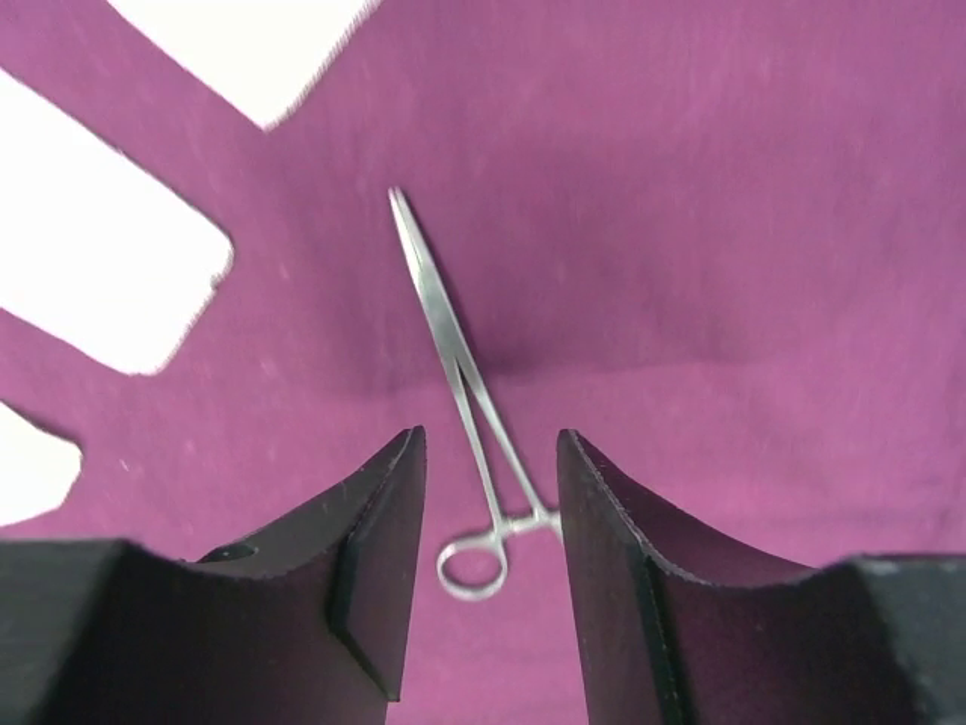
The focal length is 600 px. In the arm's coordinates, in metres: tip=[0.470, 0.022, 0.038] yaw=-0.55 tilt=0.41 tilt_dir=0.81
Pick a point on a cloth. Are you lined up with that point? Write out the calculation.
Cloth: at (692, 210)
Spot straight below the gripper: (483, 402)
Offset right in the image ≈ 0.051 m
Offset up in the image ≈ 0.054 m
Image right, in the arm's axes = (cos(yaw), sin(yaw)) = (cos(-0.55), sin(-0.55)) = (0.853, -0.523)
Image up, in the arm's axes = (-sin(yaw), cos(yaw)) = (0.523, 0.853)
Move = offset right * image right + offset up * image up = 0.051 * (0.853, -0.523) + 0.054 * (0.523, 0.853) = (0.072, 0.019) m
New position = tip + move = (0.470, 0.022) + (0.072, 0.019) = (0.542, 0.041) m
Length of the move = sqrt(0.072^2 + 0.019^2) = 0.074 m
Lined up (within 0.02 m)? 0.074 >= 0.02, so no
